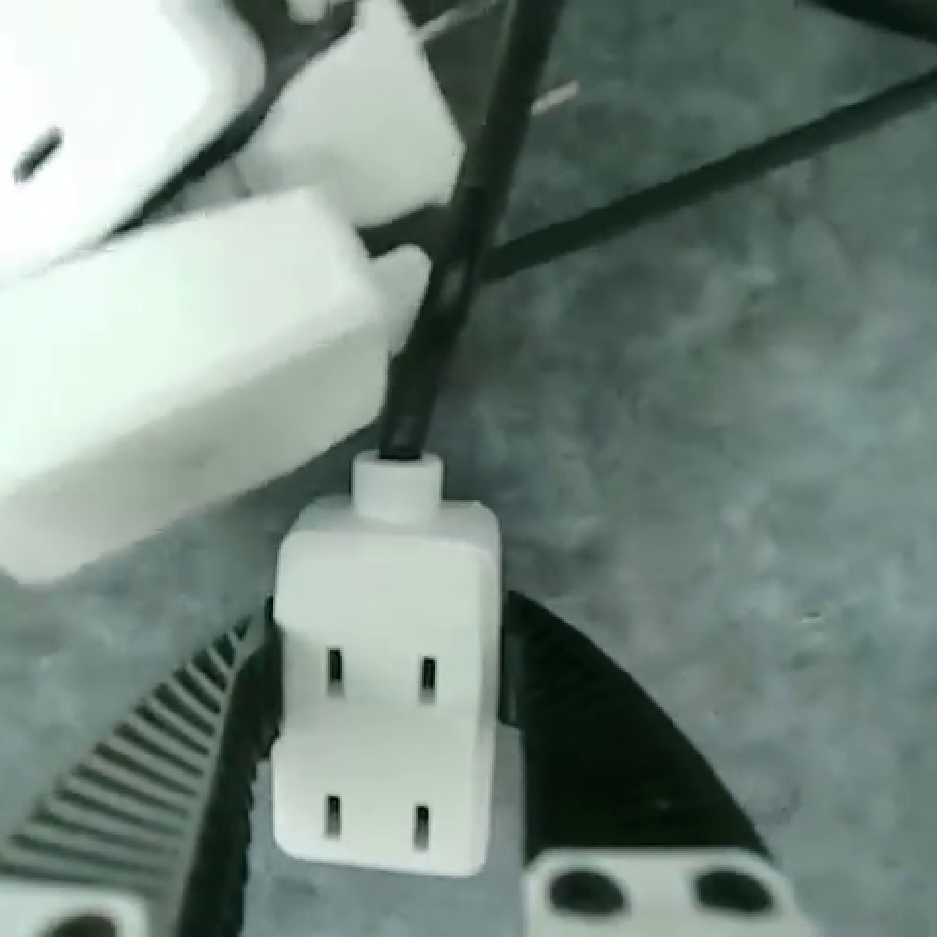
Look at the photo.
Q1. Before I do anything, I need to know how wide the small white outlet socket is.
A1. 2.8 centimeters.

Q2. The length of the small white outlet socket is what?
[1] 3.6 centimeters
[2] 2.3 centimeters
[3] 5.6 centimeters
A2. [3] 5.6 centimeters

